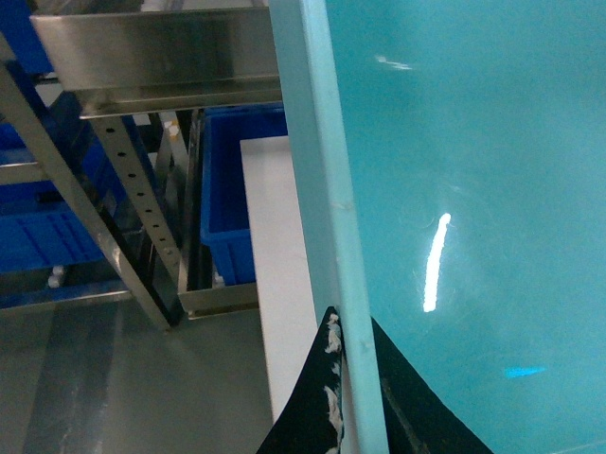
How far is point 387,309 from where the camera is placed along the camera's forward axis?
158 millimetres

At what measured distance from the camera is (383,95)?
0.174m

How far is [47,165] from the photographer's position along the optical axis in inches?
21.10

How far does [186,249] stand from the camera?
33.35 inches

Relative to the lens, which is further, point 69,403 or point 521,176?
point 69,403

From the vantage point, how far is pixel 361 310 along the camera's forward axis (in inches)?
2.87

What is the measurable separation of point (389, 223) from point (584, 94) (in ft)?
0.423

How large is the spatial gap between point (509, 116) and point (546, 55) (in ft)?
0.127

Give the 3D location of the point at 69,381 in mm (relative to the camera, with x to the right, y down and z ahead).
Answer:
(-591, 366, 948)

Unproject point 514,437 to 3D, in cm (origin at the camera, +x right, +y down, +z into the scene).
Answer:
(8.3, 8.4, 15.7)

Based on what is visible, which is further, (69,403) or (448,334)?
(69,403)

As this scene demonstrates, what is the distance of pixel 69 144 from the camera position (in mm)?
554

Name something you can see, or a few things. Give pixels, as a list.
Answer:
- royal-blue crate (223, 208)
- steel shelf (162, 57)

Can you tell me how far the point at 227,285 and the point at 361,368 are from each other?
764 millimetres

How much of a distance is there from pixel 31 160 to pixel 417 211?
0.593m

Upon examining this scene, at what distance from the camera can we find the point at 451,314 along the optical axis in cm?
16.3

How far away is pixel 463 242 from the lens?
0.171 m
